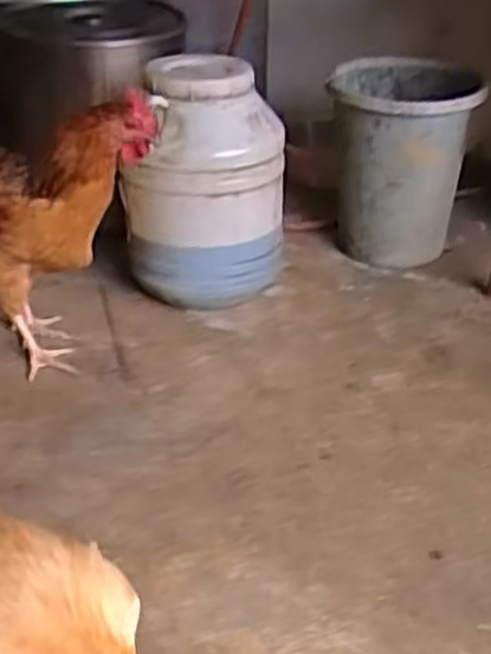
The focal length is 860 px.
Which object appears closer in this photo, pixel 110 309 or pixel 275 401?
pixel 275 401

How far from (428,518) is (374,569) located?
108 mm

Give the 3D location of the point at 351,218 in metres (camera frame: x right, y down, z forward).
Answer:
(0.195, -0.197, 1.584)

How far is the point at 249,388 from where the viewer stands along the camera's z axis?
121.6 cm

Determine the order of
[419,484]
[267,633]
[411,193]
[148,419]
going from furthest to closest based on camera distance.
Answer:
[411,193], [148,419], [419,484], [267,633]

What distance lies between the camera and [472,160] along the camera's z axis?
5.976 feet

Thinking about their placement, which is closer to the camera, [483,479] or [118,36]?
[483,479]

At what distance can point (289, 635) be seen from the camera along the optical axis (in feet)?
2.745

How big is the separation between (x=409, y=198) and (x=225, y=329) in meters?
0.390

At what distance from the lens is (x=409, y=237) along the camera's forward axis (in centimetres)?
150.2

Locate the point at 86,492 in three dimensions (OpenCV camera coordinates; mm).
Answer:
(-193, 202, 1042)

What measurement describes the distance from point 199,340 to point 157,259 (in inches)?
5.40

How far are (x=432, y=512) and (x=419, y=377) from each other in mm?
283

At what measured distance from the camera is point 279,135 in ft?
4.376

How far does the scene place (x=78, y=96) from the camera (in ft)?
4.953

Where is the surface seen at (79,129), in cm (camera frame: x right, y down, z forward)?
(-19.7, -23.5, 106.6)

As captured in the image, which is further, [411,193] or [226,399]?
[411,193]

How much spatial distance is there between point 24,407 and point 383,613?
0.584 meters

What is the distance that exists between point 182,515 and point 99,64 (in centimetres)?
83.1

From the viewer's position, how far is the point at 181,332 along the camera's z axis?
1350mm

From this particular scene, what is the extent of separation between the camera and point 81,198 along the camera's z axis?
3.632ft

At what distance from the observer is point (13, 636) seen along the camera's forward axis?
55.1 centimetres

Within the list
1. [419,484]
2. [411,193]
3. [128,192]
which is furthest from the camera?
[411,193]
